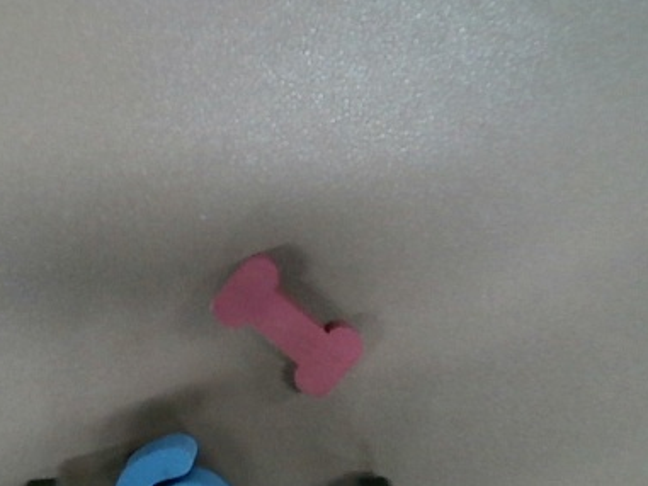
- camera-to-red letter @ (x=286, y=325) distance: 13.9 centimetres
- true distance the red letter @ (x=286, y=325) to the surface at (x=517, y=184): 5.9 centimetres
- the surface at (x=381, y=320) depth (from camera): 14.9 centimetres
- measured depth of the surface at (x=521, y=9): 14.3 centimetres
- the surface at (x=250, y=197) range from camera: 14.3 centimetres
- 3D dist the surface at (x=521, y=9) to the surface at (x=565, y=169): 3.5 centimetres
